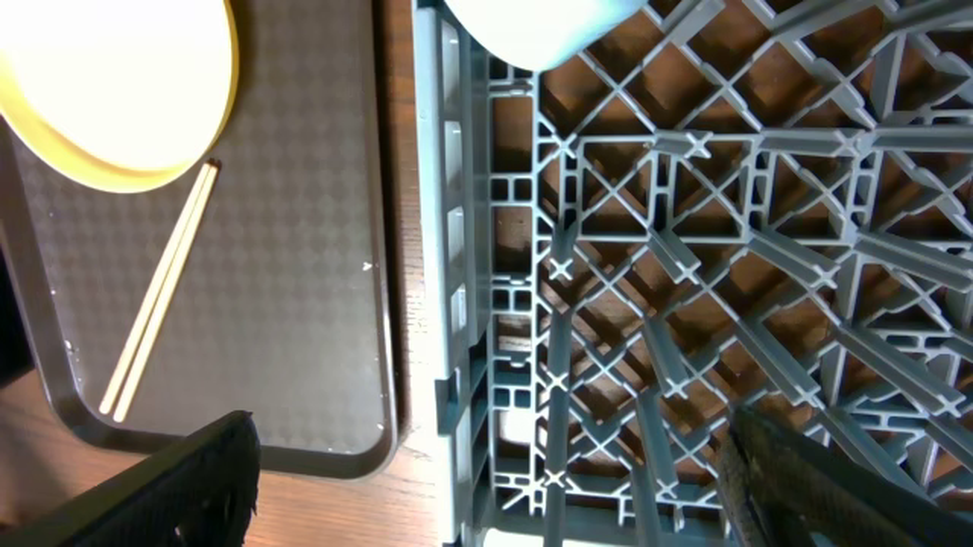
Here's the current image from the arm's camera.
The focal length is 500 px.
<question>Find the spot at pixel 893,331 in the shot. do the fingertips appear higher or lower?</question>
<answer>In the shot, the fingertips appear lower than the spot at pixel 893,331.</answer>
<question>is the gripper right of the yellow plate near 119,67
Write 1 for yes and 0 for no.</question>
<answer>1</answer>
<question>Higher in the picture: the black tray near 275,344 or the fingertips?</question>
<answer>The black tray near 275,344 is higher in the picture.</answer>
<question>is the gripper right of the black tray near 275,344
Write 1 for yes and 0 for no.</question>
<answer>1</answer>
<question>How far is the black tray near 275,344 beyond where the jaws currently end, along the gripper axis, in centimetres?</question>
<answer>Around 23.3 cm forward.</answer>
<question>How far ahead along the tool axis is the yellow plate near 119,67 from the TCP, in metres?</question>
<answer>The yellow plate near 119,67 is 0.272 m ahead.</answer>
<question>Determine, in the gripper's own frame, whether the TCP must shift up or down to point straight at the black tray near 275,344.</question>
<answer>It's down in the gripper's frame.</answer>
